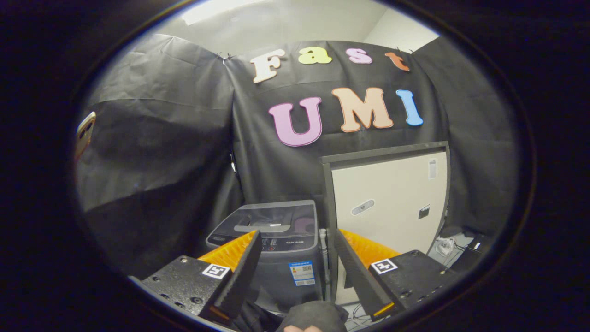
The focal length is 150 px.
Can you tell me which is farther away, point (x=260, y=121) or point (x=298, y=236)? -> point (x=260, y=121)
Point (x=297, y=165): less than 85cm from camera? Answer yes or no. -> yes
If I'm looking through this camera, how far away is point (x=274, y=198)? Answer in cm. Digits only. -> 63.4
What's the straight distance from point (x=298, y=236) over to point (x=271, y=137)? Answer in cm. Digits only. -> 44.3
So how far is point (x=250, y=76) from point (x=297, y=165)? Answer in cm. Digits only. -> 53.9
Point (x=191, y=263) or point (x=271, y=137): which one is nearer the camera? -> point (x=191, y=263)
